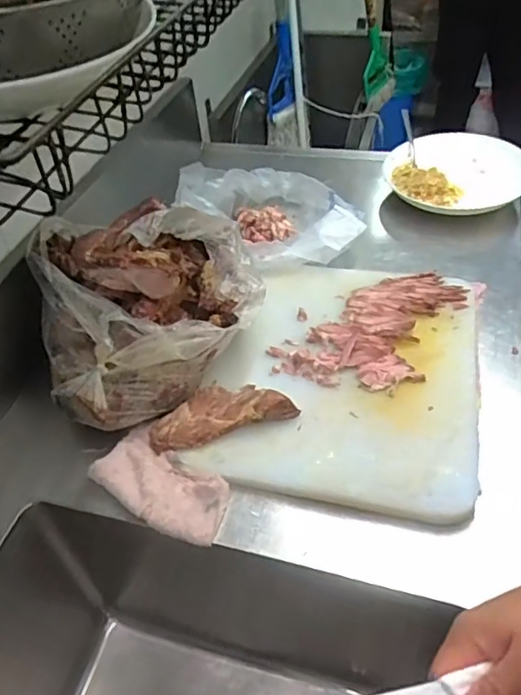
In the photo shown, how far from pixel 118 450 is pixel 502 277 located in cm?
63.6

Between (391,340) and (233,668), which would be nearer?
(391,340)

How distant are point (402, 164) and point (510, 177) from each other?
0.201 m

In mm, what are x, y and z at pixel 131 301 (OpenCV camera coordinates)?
(-169, -61, 726)

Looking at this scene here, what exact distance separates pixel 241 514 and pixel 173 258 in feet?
1.050

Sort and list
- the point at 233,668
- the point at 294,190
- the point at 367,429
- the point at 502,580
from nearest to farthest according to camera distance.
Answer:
1. the point at 367,429
2. the point at 502,580
3. the point at 233,668
4. the point at 294,190

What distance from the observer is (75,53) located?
0.381m

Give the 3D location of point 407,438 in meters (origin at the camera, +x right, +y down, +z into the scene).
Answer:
(0.170, 0.105, 0.640)

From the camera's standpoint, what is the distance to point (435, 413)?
0.669 metres

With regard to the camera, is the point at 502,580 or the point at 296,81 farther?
the point at 296,81

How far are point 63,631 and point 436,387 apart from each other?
2.018 feet

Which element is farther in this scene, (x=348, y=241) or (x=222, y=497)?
(x=348, y=241)

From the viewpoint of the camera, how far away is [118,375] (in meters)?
0.667

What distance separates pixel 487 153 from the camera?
1.040m

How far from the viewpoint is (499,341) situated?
777mm

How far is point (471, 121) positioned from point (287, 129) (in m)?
1.367

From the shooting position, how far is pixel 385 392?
699mm

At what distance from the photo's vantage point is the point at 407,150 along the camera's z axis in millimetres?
1085

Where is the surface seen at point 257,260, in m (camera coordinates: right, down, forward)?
(-0.005, -0.134, 0.856)

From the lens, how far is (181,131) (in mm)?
1487

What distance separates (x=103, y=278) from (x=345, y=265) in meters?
0.406

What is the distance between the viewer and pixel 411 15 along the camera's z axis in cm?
248.8

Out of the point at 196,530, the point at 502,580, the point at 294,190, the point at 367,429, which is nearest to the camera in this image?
the point at 196,530
